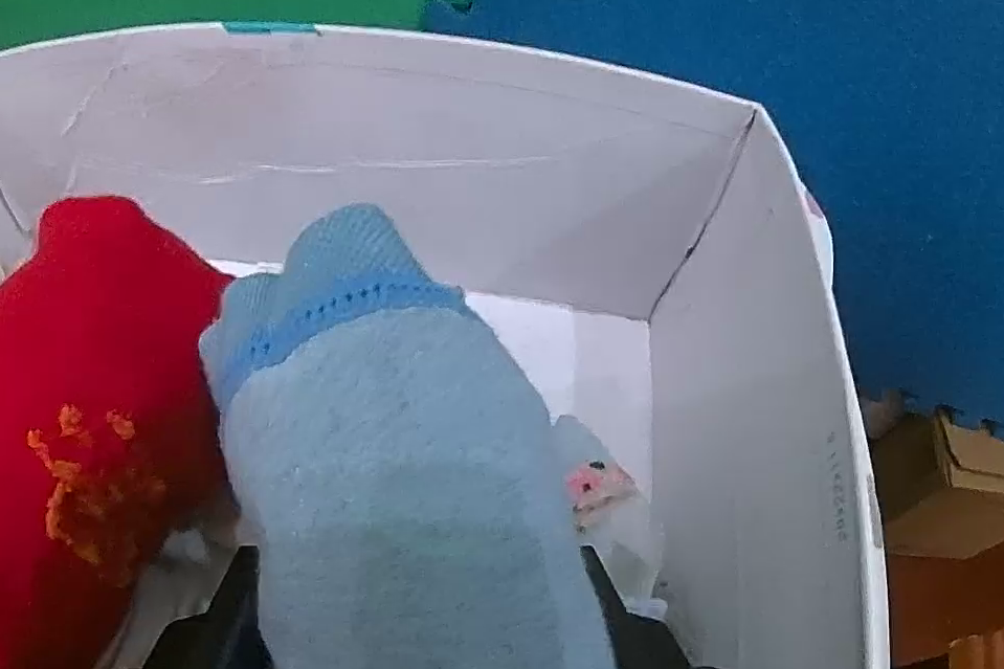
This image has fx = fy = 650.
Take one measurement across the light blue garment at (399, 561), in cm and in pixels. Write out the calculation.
True span ≈ 4.5 cm
Opposite edges: (259, 599), (570, 515)
Span in pixels = √((570 - 259)² + (599 - 515)²) = 322 px
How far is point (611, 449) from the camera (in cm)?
23.0
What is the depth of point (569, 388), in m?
0.240
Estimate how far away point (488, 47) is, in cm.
16.2
